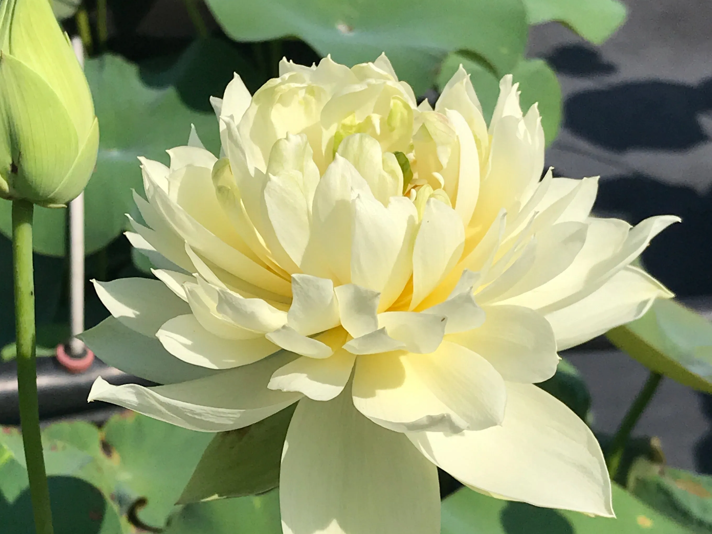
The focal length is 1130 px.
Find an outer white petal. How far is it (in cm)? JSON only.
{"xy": [356, 517], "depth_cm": 33.4}
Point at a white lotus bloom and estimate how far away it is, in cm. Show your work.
Pixel: (374, 314)
Opposite edges: (235, 77), (497, 495)
Size in pixels = √((497 − 235)² + (495 − 77)²) = 493 px
Physical size ≈ 14.6 cm
Depth = focal length × physical size ÷ size in pixels = 1130 × 14.6 ÷ 493 = 33.5 cm
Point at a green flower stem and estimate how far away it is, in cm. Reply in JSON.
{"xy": [38, 495], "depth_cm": 33.8}
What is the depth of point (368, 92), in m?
0.346
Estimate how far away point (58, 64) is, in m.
0.327
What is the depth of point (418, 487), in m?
0.334
